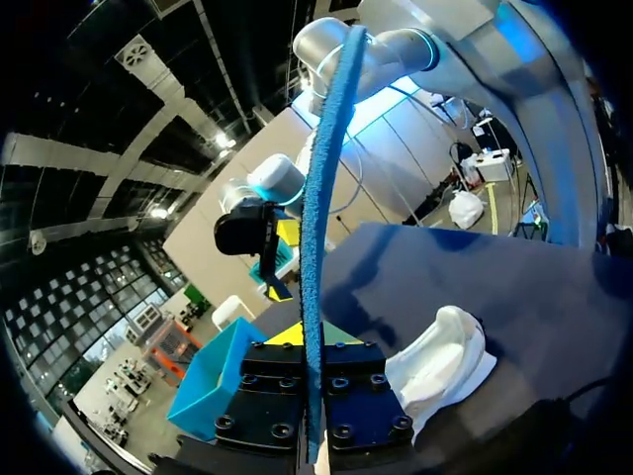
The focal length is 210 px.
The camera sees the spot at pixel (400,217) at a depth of 2.22 m.
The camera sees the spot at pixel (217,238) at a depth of 0.31 m.
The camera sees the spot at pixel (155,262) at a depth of 5.94 m.
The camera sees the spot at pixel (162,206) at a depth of 5.87 m.
